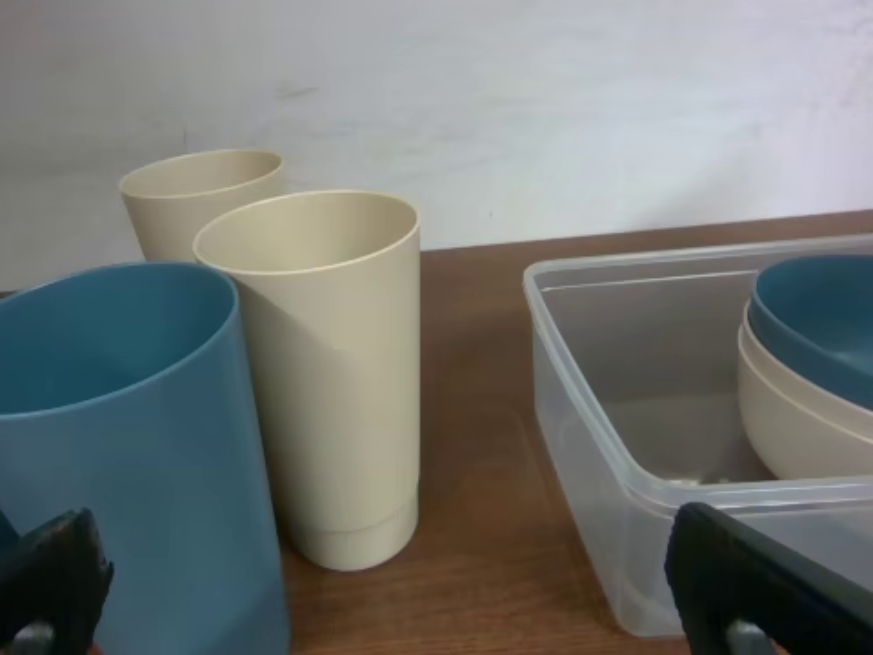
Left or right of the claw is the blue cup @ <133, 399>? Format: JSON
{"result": "left"}
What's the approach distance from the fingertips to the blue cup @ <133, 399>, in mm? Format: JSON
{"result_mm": 54}
